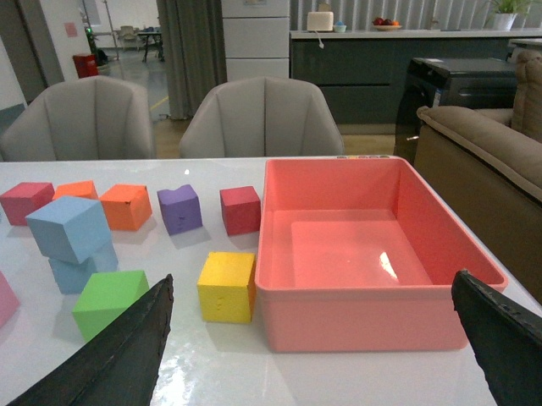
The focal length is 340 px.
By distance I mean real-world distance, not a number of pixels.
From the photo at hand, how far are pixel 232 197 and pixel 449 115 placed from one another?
53.93 inches

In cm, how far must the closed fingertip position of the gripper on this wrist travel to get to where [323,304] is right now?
24.8

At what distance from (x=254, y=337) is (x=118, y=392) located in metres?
0.349

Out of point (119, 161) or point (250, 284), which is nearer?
point (250, 284)

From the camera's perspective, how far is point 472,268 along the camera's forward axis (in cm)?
37.4

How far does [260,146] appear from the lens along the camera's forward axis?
1.103m

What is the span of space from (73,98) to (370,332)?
3.642 feet

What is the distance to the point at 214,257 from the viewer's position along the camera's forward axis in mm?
428

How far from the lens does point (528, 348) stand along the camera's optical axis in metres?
0.073

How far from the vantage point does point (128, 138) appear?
3.385 feet

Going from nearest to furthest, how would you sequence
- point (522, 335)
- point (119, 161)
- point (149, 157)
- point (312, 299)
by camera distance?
point (522, 335), point (312, 299), point (119, 161), point (149, 157)

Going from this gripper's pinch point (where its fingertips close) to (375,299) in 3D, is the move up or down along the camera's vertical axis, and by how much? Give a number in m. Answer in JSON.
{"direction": "down", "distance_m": 0.067}

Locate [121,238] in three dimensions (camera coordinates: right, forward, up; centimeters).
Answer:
(-25.9, 58.1, -5.5)

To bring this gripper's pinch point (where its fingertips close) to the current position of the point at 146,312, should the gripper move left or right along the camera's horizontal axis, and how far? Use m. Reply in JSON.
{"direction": "left", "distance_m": 0.039}

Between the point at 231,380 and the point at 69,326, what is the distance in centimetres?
22.1

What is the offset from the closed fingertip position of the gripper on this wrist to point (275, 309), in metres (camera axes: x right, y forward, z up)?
(-0.004, 0.238, -0.080)

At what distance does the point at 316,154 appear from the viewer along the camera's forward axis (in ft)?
3.412

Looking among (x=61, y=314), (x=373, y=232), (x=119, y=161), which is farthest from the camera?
(x=119, y=161)

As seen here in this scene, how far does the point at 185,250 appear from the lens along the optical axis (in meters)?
0.551

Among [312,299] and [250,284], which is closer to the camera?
[312,299]

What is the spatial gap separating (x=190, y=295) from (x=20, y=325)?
211 mm

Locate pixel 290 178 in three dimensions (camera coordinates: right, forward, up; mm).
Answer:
(36, 621, 52)

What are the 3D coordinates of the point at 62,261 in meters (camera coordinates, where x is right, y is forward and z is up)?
(-0.271, 0.433, -0.071)

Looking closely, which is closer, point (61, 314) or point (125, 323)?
point (125, 323)

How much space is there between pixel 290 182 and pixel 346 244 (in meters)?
0.156

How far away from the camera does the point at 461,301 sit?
0.095 metres

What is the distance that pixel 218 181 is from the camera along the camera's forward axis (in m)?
0.773
